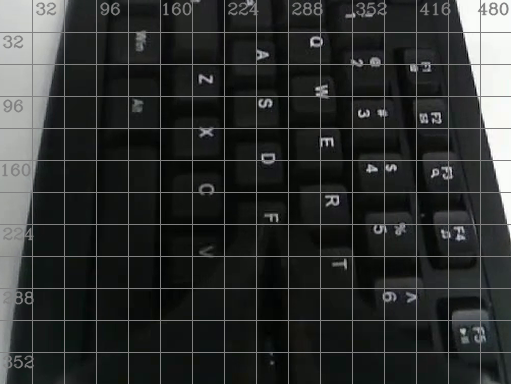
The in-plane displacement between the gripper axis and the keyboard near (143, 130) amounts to 1.5 inches to the left and 0.9 inches up.
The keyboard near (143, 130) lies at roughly 6.1 inches from the camera.
